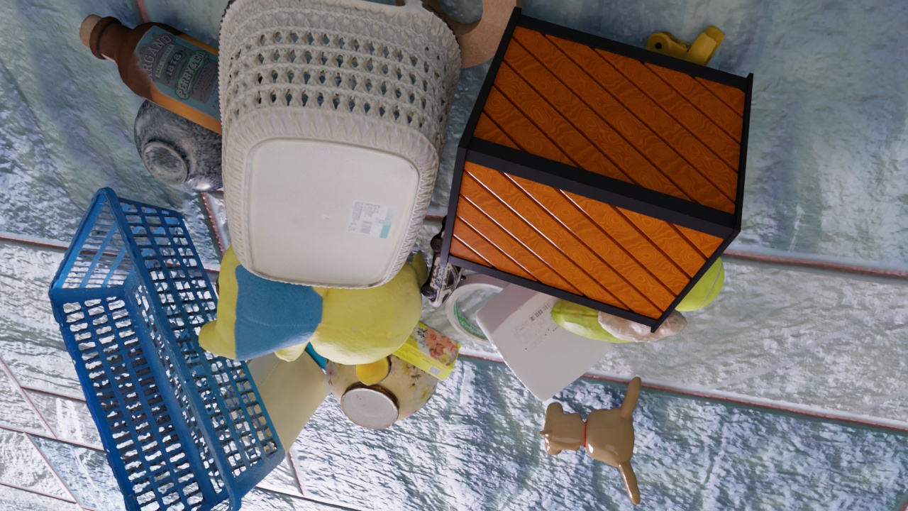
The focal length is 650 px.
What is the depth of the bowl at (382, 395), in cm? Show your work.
Endpoints: (330, 389), (438, 380)
Actual size ~ 13.2 cm
Apparent size = sqrt((438 - 330)**2 + (389 - 380)**2) = 108 px
Depth = focal length * actual size / apparent size = 650 * 13.2 / 108 = 79.4 cm
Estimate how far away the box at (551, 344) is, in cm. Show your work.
Endpoints: (500, 290), (581, 376)
Actual size ~ 11.9 cm
Apparent size = sqrt((581 - 500)**2 + (376 - 290)**2) = 118 px
Depth = focal length * actual size / apparent size = 650 * 11.9 / 118 = 65.6 cm
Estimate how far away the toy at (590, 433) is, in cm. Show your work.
Endpoints: (636, 376), (636, 504)
Actual size ~ 14.4 cm
Apparent size = 504 - 376 = 128 px
Depth = focal length * actual size / apparent size = 650 * 14.4 / 128 = 73.1 cm
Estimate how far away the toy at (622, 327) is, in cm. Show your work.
Endpoints: (550, 313), (684, 326)
Actual size ~ 11.6 cm
Apparent size = sqrt((684 - 550)**2 + (326 - 313)**2) = 135 px
Depth = focal length * actual size / apparent size = 650 * 11.6 / 135 = 55.9 cm
